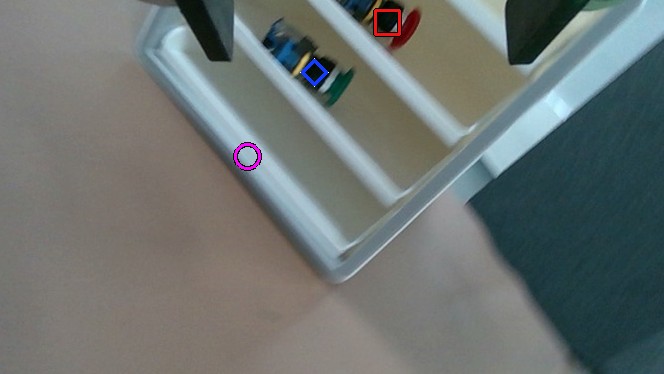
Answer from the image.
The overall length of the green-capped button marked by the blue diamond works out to 7.9 cm.
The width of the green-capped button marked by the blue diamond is 3.3 cm.
